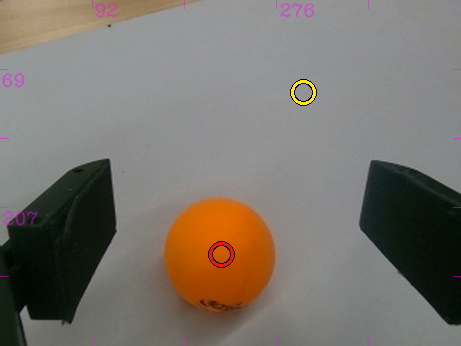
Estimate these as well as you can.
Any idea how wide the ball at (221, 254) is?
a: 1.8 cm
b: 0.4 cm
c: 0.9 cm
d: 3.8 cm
d
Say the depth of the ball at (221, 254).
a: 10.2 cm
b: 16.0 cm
a
